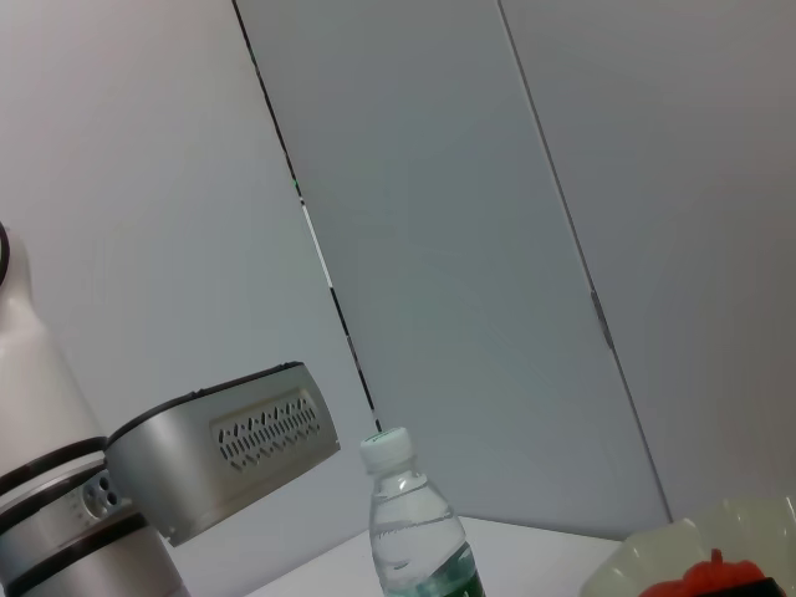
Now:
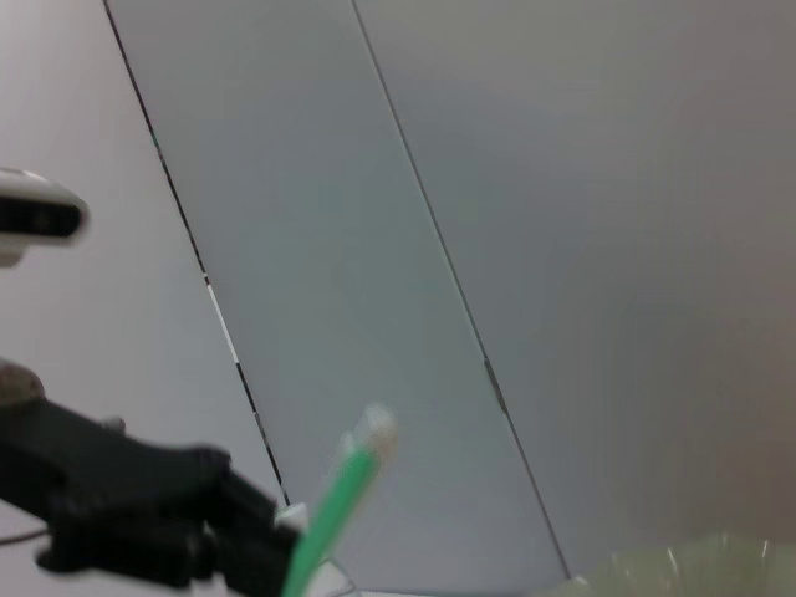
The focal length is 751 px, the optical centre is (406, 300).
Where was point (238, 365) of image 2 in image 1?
[332, 289]
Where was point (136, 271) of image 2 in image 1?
[234, 191]
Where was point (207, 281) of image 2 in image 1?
[302, 202]
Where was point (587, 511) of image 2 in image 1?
[696, 454]
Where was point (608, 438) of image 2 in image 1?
[726, 379]
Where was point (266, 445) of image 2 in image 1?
[358, 368]
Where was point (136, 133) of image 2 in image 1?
[235, 50]
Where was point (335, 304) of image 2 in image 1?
[432, 229]
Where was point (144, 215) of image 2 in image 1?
[243, 135]
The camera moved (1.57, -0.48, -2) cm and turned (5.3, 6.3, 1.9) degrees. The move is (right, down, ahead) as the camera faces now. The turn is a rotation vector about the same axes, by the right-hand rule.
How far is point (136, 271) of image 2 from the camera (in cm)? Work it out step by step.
Match in image 1: (234, 191)
Lens distortion: small
Without the rotation = (234, 191) rotated by (-5.3, -6.3, -1.9) degrees = (144, 266)
Disparity in x = 144 - 136 = 8 px, too small to triangulate
Estimated depth ≈ 88.2 cm
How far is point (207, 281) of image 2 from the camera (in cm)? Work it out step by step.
Match in image 1: (302, 202)
Lens distortion: small
Without the rotation = (302, 202) rotated by (-5.3, -6.3, -1.9) degrees = (215, 276)
Disparity in x = 215 - 207 = 8 px, too small to triangulate
Estimated depth ≈ 92.6 cm
